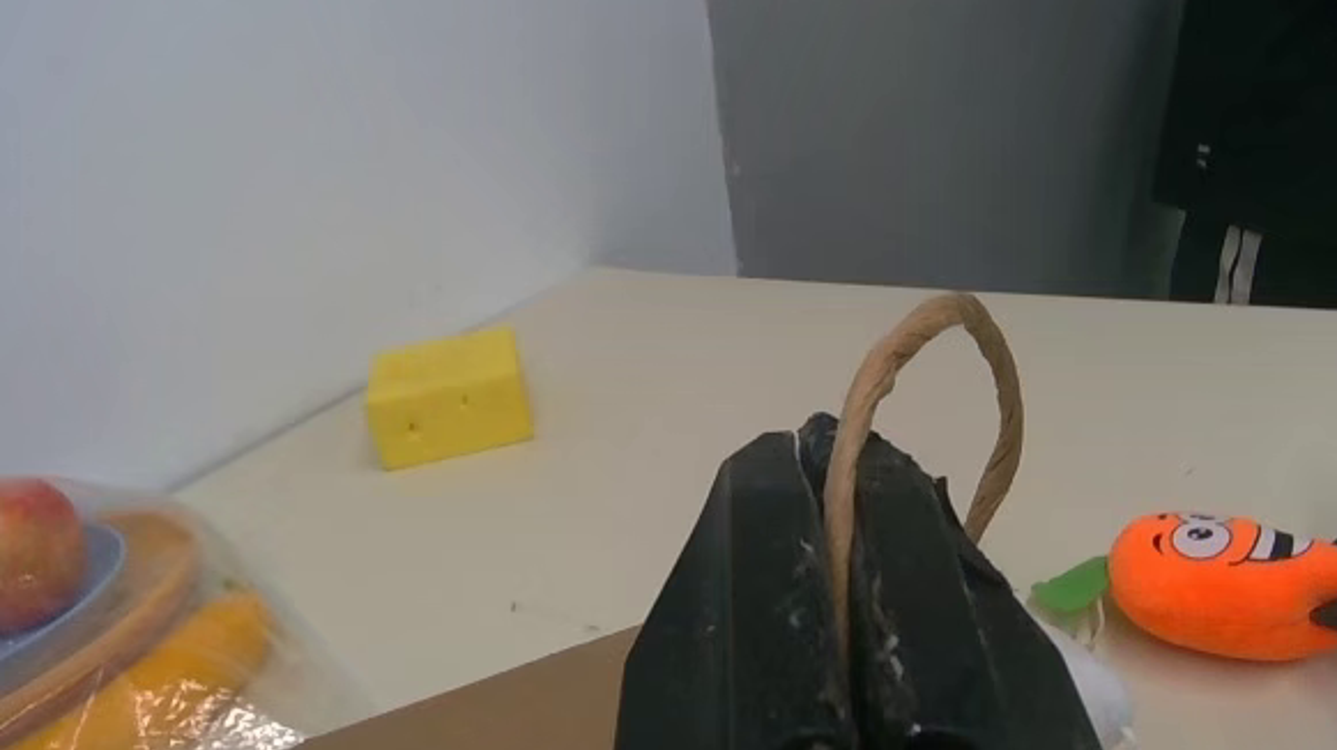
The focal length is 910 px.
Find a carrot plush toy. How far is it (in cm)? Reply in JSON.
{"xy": [1229, 587], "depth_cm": 34.7}
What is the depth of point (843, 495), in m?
0.073
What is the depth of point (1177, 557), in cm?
36.0
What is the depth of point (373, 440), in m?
0.648
